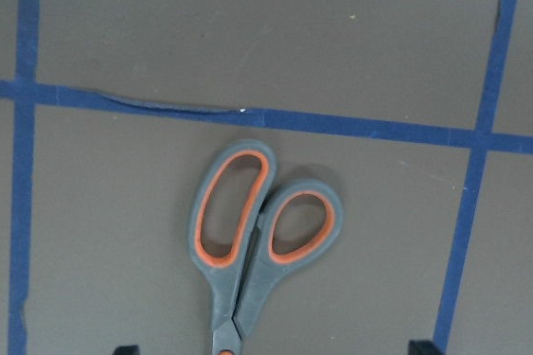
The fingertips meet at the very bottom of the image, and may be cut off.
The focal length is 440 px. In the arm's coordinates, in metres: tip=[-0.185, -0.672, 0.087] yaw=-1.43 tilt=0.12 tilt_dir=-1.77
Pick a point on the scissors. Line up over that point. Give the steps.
Scissors: at (252, 258)
Going straight down, the gripper lands at: (246, 283)
Error right in the picture ≈ 0.003 m
Error up in the picture ≈ 0.014 m
Picture right, in the arm's axes = (cos(yaw), sin(yaw)) = (cos(-1.43), sin(-1.43)) = (0.140, -0.990)
Picture up, in the arm's axes = (-sin(yaw), cos(yaw)) = (0.990, 0.140)
Move = error right * picture right + error up * picture up = 0.003 * (0.140, -0.990) + 0.014 * (0.990, 0.140) = (0.014, -0.001) m
Target = tip + move = (-0.185, -0.672) + (0.014, -0.001) = (-0.171, -0.673) m
Length of the move = sqrt(0.014^2 + (-0.001)^2) = 0.014 m
Lined up to begin with (within 0.02 m)? 0.014 < 0.02, so yes
